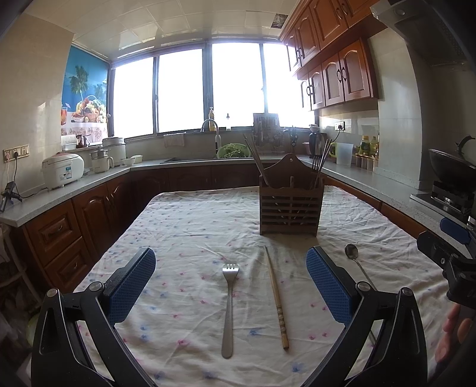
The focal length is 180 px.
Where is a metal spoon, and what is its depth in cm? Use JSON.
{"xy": [351, 250], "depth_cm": 30.3}
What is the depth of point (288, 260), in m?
0.32
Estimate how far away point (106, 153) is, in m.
1.32
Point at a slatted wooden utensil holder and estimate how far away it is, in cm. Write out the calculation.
Position in the image: (290, 208)
Endpoints: (290, 233), (292, 153)
Apparent span = √((292 - 290)² + (233 - 153)²) = 80 px
Real span ≈ 19.2 cm
Depth = focal length · real span / apparent span = 180 · 19.2 / 80 = 43.2 cm
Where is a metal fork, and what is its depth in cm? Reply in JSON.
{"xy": [230, 269], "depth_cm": 29.5}
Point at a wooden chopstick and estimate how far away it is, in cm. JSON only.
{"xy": [285, 340], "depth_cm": 16.2}
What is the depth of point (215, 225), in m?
0.48
